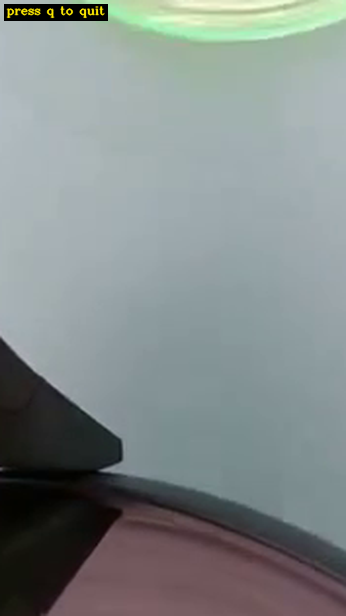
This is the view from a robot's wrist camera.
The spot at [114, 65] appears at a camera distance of 18.8 cm.
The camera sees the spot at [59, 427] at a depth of 7.8 cm.
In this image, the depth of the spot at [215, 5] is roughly 17.7 cm.
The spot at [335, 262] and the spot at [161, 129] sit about 6.1 cm from each other.
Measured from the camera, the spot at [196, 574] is 10.1 cm away.
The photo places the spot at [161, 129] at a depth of 18.7 cm.
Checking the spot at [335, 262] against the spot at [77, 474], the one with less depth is the spot at [77, 474].
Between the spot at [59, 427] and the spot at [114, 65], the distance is 13.6 cm.
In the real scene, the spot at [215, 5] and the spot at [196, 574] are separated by 14.3 cm, point to point.
